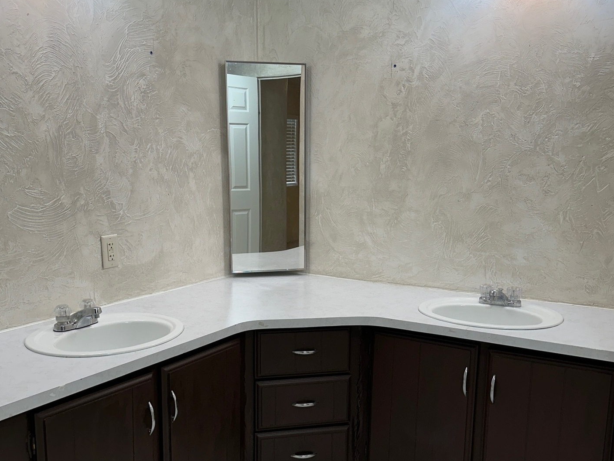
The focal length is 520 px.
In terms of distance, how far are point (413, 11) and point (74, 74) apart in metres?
1.37

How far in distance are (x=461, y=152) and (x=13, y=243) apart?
5.55 ft

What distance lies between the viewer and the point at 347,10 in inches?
91.8

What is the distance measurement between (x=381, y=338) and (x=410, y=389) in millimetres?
208

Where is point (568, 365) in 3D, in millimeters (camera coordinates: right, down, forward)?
(808, 417, 1613)

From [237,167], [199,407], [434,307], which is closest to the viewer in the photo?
[199,407]

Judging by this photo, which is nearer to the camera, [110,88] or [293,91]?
[110,88]

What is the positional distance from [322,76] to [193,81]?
596 mm

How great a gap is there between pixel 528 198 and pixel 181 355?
1439mm

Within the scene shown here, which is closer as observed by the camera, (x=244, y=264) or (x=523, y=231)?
(x=523, y=231)

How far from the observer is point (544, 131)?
201 cm

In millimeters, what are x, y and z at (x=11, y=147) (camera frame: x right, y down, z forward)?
(-911, -255, 1589)

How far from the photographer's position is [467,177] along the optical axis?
216 centimetres

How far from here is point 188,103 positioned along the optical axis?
2.21m

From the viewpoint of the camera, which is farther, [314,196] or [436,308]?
[314,196]

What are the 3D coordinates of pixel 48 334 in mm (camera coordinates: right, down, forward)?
(-805, 323, 1604)

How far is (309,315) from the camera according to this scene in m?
1.85

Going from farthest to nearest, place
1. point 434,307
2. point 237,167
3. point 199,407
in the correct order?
point 237,167
point 434,307
point 199,407

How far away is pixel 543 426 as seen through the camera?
65.5 inches

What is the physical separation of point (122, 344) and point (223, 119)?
112 centimetres

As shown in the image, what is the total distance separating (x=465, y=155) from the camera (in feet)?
7.07

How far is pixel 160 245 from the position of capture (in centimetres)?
214

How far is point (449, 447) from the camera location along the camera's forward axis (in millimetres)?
1823
